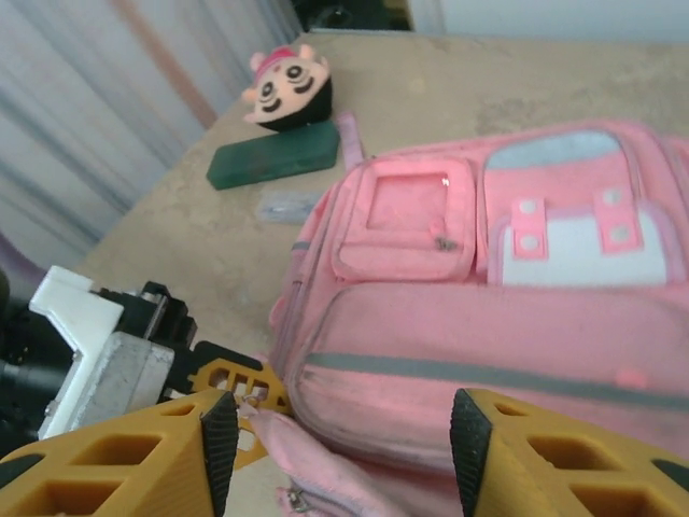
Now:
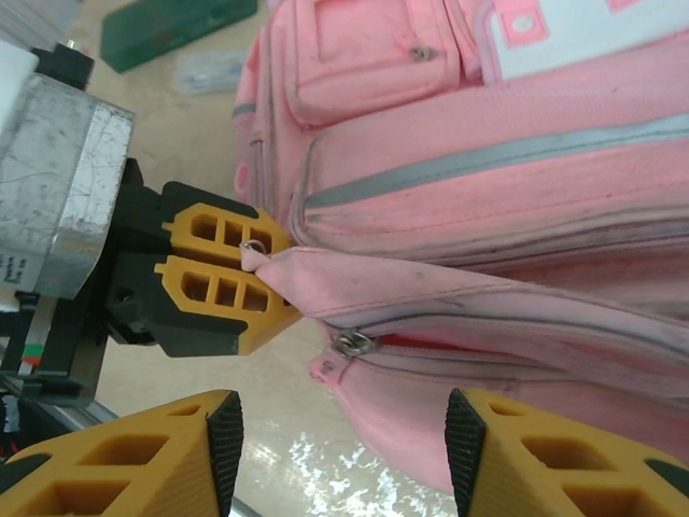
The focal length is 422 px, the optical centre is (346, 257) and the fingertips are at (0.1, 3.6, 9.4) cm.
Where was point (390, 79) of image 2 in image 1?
[412, 259]
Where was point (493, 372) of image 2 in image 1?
out of view
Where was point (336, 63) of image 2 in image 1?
[378, 232]
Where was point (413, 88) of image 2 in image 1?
[428, 273]
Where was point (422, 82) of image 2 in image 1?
[436, 270]
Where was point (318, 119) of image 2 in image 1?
[349, 275]
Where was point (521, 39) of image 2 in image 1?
[525, 255]
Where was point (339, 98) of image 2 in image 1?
[369, 264]
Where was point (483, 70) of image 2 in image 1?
[488, 272]
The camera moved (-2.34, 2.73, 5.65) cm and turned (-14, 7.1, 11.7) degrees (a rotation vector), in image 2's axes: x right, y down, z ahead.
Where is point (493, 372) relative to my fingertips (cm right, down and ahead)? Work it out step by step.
In image 1: out of view, so can't triangulate
Estimated depth ≈ 16.1 cm
Right of the camera = (x - centre x) * depth / focal length = (493 - 346) * 16.1 / 422 = 5.6 cm
Down from the camera = (y - centre y) * depth / focal length = (372 - 257) * 16.1 / 422 = 4.4 cm
Offset = (right, down, depth) - fingertips = (5.6, 4.4, 16.1) - (0.1, 3.6, 9.4) = (5.5, 0.8, 6.7) cm
Between the fingers? no
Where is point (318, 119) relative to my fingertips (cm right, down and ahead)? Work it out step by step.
In image 1: (349, 275)
Lens distortion: small
Without the rotation = (349, 275) rotated by (14, -7.1, -11.7) degrees = (289, 176)
Parallax in y = 176 - 119 = 57 px
Pixels from centre = 176 - 257 = -81 px
Depth = (focal length * move down - pixels from centre * move ahead) / parallax = (422 * 2.73 - (-81) * 5.65) / 57 = (1152.06 - (-457.65)) / 57 = 1609.71 / 57 = 28.2 cm
Right of the camera = (x - centre x) * depth / focal length = (318 - 346) * 28.2 / 422 = -1.9 cm
Down from the camera = (y - centre y) * depth / focal length = (119 - 257) * 28.2 / 422 = -9.2 cm
Offset = (right, down, depth) - fingertips = (-1.9, -9.2, 28.2) - (0.1, 3.6, 9.4) = (-2.0, -12.8, 18.8) cm
Between the fingers? no
